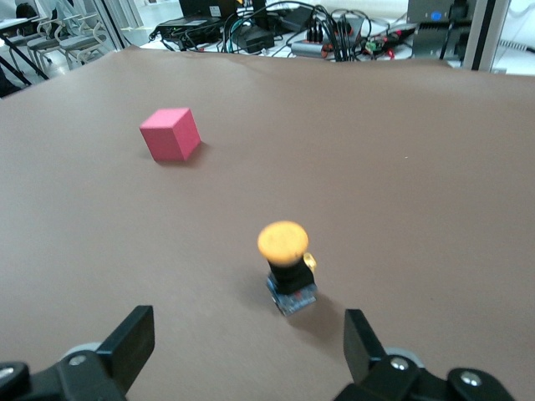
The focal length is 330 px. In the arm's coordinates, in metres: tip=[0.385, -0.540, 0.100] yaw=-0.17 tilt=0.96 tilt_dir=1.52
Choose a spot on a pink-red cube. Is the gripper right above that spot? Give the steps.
Pink-red cube: at (170, 131)
Spot straight below the gripper: (281, 398)
Error right in the image ≈ -0.142 m
Error up in the image ≈ 0.342 m
Image right, in the arm's axes = (cos(yaw), sin(yaw)) = (cos(-0.17), sin(-0.17)) = (0.986, -0.169)
Image up, in the arm's axes = (-sin(yaw), cos(yaw)) = (0.169, 0.986)
Move = error right × image right + error up × image up = -0.142 × (0.986, -0.169) + 0.342 × (0.169, 0.986) = (-0.082, 0.361) m
Goal = tip + move = (0.385, -0.540) + (-0.082, 0.361) = (0.303, -0.179) m
Length of the move = √((-0.082)² + 0.361²) = 0.370 m
Lined up (within 0.02 m)? 0.370 ≥ 0.02, so no
